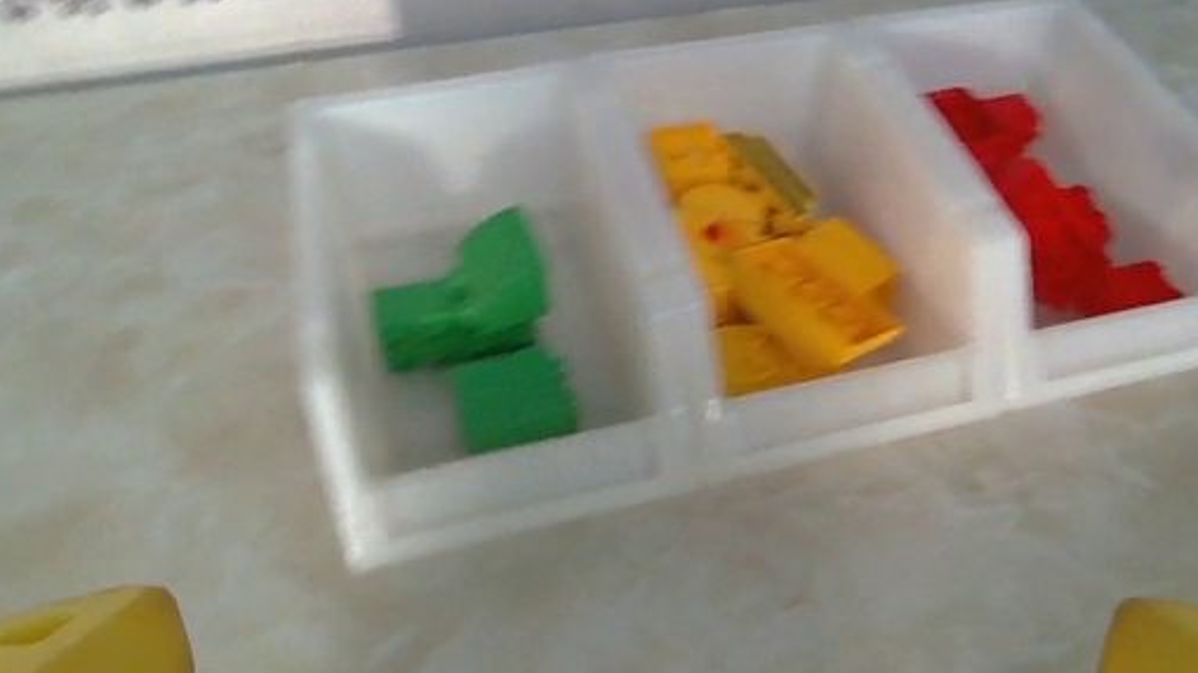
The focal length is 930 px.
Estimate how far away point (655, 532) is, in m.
0.343
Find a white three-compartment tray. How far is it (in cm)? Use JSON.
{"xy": [398, 168], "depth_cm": 39.7}
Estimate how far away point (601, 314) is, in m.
0.397
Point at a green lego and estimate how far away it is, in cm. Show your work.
Position in the image: (514, 401)
Endpoints: (458, 410), (568, 386)
Span in the image = sqrt((568 - 458)^2 + (410 - 386)^2) = 113 px
Real span ≈ 4.1 cm
Distance from the camera = focal length * real span / span in the image = 930 * 4.1 / 113 = 33.7 cm
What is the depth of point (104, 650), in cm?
8.1
